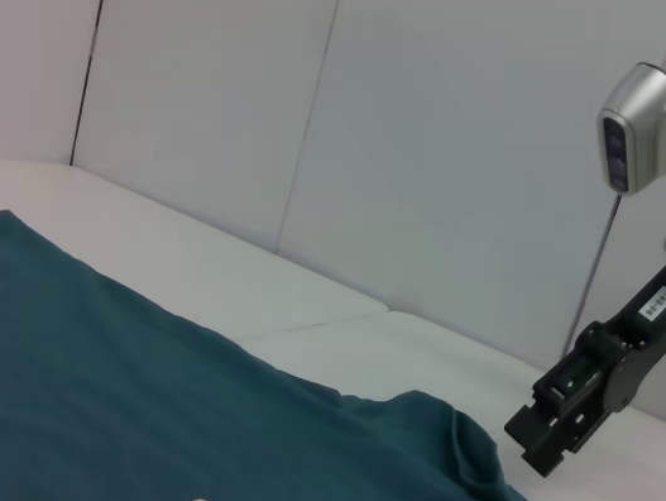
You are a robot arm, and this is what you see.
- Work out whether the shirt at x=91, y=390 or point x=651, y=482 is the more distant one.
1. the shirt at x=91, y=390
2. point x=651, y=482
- 2.
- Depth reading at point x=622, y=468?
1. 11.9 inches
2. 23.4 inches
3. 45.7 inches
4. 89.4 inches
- 2.
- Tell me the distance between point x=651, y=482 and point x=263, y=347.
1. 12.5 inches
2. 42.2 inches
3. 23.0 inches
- 1.
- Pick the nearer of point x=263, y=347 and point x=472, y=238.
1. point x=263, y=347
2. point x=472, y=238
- 1.
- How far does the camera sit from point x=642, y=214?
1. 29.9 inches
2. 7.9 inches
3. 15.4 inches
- 1.
